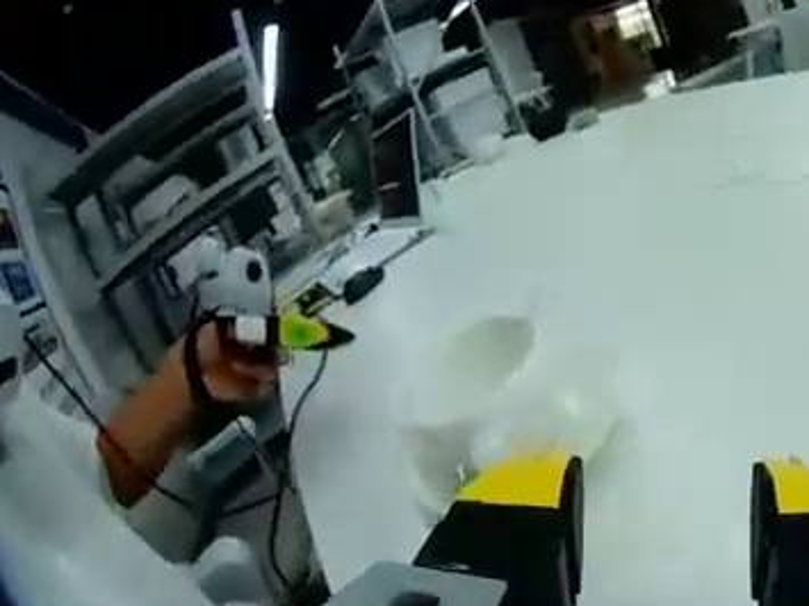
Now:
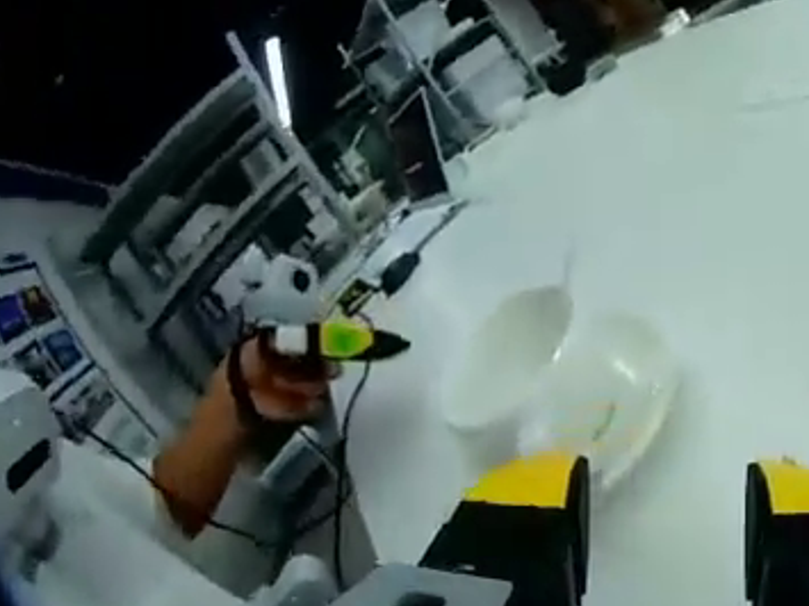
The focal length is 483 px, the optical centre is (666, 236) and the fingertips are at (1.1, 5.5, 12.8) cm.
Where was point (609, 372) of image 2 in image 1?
[553, 409]
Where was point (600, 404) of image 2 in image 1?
[539, 438]
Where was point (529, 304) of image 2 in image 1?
[492, 329]
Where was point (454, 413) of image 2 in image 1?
[413, 414]
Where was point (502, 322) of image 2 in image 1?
[465, 341]
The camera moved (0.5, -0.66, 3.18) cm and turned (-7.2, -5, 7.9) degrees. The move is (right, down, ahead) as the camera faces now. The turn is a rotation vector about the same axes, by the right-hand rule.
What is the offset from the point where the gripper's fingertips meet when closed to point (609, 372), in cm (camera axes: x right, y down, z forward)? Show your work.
Same point in image 1: (553, 409)
Lens distortion: too large to triangulate
Depth ≈ 28.0 cm
Right of the camera ≈ -3.4 cm
Down from the camera ≈ 8.2 cm
Offset = (right, down, depth) − fingertips = (-3.4, 8.2, 28.0) − (1.1, 5.5, 12.8) = (-4.5, 2.7, 15.2) cm
Between the fingers? no
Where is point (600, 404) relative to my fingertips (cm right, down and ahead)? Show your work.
Same point in image 1: (539, 438)
Lens distortion: too large to triangulate
Depth ≈ 25.9 cm
Right of the camera ≈ -3.7 cm
Down from the camera ≈ 9.5 cm
Offset = (right, down, depth) − fingertips = (-3.7, 9.5, 25.9) − (1.1, 5.5, 12.8) = (-4.8, 4.0, 13.1) cm
Between the fingers? no
